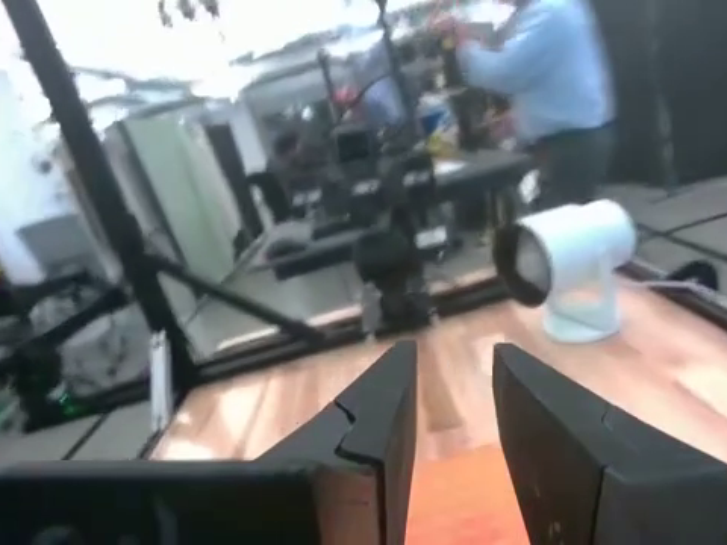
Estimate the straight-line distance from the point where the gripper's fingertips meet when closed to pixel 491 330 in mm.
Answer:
620

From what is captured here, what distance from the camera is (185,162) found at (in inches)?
172.66

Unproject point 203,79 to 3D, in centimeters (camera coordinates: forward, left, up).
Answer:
(411.1, 127.3, 155.2)

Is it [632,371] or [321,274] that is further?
[321,274]

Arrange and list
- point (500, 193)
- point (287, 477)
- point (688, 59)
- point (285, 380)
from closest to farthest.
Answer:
point (287, 477) → point (285, 380) → point (500, 193) → point (688, 59)

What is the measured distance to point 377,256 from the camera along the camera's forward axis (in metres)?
0.761

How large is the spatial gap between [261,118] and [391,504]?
14.604 feet

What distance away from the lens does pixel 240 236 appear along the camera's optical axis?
15.270 feet

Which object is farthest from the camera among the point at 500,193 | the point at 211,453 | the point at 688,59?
the point at 688,59

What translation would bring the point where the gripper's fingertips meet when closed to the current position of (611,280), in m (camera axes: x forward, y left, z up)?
(0.461, -0.277, 0.010)

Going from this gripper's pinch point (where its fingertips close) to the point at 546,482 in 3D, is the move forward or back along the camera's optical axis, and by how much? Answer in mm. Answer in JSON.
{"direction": "back", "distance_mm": 33}

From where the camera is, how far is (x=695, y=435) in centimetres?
40.0

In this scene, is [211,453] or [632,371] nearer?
[632,371]

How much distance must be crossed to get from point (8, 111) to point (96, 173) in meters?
3.455

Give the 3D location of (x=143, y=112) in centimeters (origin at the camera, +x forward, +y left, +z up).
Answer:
(424.9, 180.1, 131.5)

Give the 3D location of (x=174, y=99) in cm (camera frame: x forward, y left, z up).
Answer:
(419.4, 152.7, 141.6)

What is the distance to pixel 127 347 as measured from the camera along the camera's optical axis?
3638 millimetres

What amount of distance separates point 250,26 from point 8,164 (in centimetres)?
195.6

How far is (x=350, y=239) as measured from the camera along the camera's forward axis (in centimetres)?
128.5

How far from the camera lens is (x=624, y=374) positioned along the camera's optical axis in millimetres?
509

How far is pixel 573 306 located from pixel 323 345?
1.278 feet

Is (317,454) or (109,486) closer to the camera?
(109,486)

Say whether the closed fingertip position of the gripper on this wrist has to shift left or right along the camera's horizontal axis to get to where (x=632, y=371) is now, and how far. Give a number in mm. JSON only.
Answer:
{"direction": "right", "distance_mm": 271}

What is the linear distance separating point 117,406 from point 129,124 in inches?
158.30

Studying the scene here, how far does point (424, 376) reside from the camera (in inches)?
25.16

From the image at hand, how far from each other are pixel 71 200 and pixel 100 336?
3.311ft

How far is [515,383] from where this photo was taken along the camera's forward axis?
0.284ft
